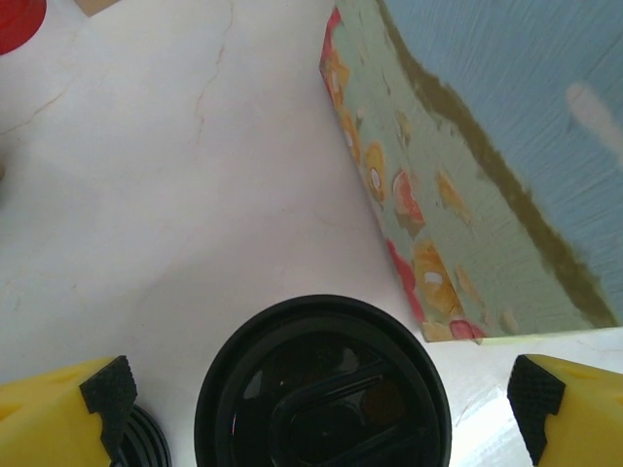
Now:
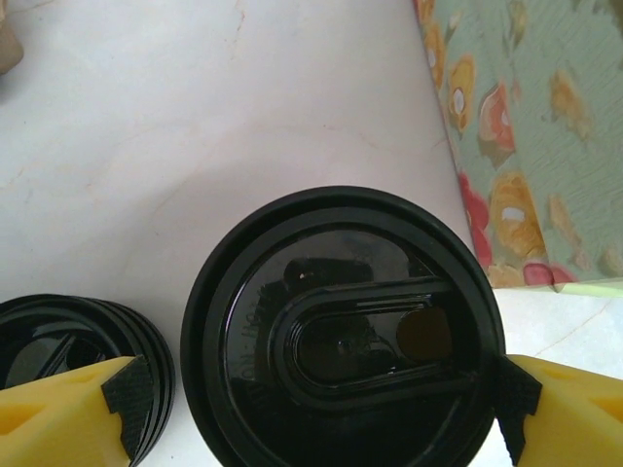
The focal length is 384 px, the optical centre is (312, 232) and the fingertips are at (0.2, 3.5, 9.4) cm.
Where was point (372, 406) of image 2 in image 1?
out of view
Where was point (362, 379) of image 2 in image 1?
[343, 453]
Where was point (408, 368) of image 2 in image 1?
[375, 434]
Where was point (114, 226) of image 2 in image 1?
[101, 322]
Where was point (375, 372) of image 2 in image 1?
[351, 444]
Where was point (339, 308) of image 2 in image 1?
[314, 400]
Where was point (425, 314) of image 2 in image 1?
[381, 387]
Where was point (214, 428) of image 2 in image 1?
out of view
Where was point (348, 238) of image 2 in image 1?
[314, 343]
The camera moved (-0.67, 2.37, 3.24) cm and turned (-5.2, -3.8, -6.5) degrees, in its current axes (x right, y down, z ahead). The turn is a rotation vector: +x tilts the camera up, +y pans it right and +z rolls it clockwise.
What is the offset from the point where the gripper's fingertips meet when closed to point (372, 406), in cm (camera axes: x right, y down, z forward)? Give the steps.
In image 1: out of view, so can't triangulate
Estimated depth ≈ 10.0 cm
Right of the camera = (x - centre x) × depth / focal length = (372 - 312) × 10.0 / 384 = 1.6 cm
Down from the camera = (y - centre y) × depth / focal length = (406 - 232) × 10.0 / 384 = 4.5 cm
Offset = (right, down, depth) - fingertips = (1.6, 4.5, 10.0) - (0.2, 3.5, 9.4) = (1.4, 1.0, 0.6) cm
Would closing now pinch that exact spot? maybe
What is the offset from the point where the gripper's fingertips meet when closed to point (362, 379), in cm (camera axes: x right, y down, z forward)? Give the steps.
In image 1: (343, 453)
Lens distortion: small
Without the rotation = (343, 453) rotated by (5.2, 3.8, 6.5) degrees = (344, 413)
Shift in y = 413 - 379 = 34 px
Pixels from centre = 413 - 232 = 181 px
Depth = (focal length × move down - pixels from centre × move ahead) / shift = (384 × 2.37 - 181 × 3.24) / 34 = (910.08 - 586.44) / 34 = 323.64 / 34 = 9.5 cm
Right of the camera = (x - centre x) × depth / focal length = (362 - 312) × 9.5 / 384 = 1.2 cm
Down from the camera = (y - centre y) × depth / focal length = (379 - 232) × 9.5 / 384 = 3.6 cm
Offset = (right, down, depth) - fingertips = (1.2, 3.6, 9.5) - (0.2, 3.5, 9.4) = (1.0, 0.1, 0.1) cm
Would closing now pinch that exact spot? yes
